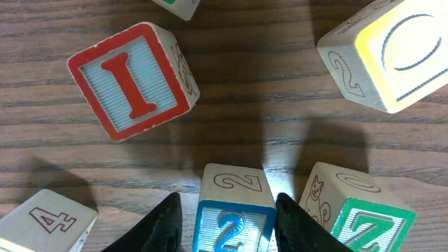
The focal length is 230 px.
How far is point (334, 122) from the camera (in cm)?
10.6
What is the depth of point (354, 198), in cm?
8.3
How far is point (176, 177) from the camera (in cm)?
11.3
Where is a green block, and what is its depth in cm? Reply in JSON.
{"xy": [372, 226], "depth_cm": 8.6}
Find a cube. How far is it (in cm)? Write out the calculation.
Position in the image: (133, 76)
Edges: (113, 36), (156, 124)
Size in pixels = sqrt((156 - 113)**2 + (124 - 36)**2) = 98 px
Real size ~ 2.9 cm
Distance from the camera = focal length * real size / size in pixels = 230 * 2.9 / 98 = 6.8 cm
